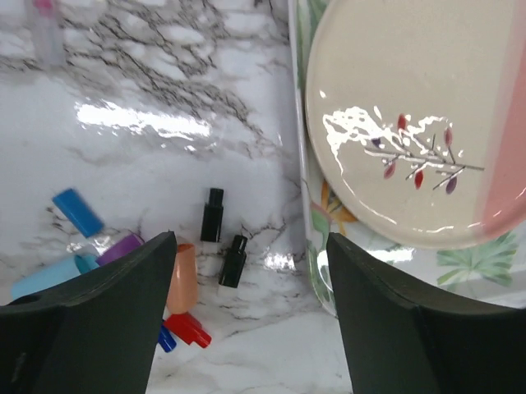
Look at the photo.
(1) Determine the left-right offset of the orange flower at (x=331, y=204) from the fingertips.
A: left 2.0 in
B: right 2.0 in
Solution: B: right 2.0 in
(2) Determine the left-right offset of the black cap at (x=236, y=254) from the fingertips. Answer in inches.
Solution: left 0.5 in
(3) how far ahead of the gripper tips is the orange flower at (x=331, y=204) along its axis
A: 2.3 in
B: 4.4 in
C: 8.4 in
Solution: A: 2.3 in
